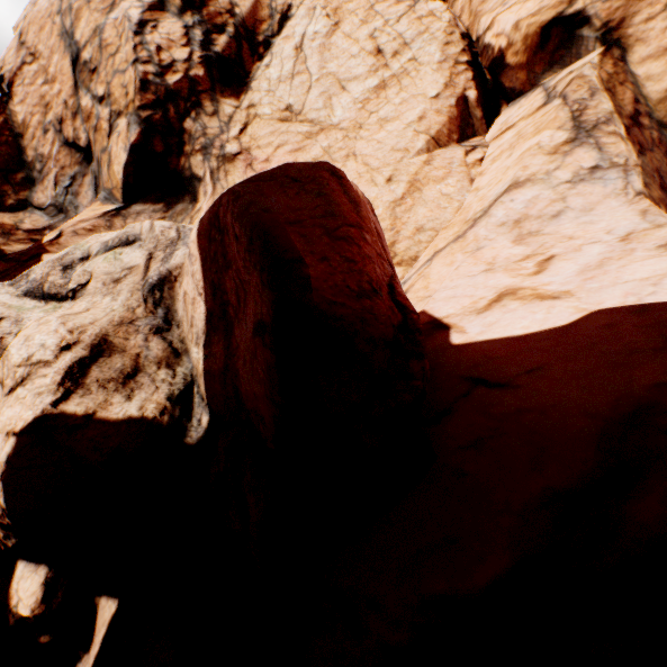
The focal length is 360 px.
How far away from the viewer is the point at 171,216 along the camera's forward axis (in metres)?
14.9

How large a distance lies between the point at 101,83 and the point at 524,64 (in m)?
17.4

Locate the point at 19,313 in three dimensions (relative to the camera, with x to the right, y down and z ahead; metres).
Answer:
(-7.15, -0.46, 8.11)

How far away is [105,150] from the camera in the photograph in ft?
50.2

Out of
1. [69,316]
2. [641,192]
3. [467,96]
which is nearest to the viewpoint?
[69,316]

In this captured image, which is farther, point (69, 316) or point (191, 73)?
point (191, 73)

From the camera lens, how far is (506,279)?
641cm

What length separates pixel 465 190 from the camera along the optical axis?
11151mm

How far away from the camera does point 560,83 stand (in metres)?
10.9

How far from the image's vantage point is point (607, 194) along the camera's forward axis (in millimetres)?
8114

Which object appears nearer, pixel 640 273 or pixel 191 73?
pixel 640 273

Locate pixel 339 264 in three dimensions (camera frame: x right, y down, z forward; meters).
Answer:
(0.05, -0.60, 3.11)

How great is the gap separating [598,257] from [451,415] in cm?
409

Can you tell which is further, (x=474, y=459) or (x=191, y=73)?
(x=191, y=73)

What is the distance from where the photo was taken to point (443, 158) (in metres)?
12.0

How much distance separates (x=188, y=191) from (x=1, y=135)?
11833 mm

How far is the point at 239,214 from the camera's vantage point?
347 cm

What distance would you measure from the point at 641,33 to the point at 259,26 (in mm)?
15053

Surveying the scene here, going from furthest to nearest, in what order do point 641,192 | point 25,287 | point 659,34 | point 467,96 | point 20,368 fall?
point 467,96, point 659,34, point 25,287, point 641,192, point 20,368

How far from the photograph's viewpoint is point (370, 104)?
47.8 ft

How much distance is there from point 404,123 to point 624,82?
6.36 meters

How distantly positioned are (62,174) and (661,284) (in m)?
23.1

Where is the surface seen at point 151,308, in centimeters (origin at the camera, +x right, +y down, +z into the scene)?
(-300, -41, 589)
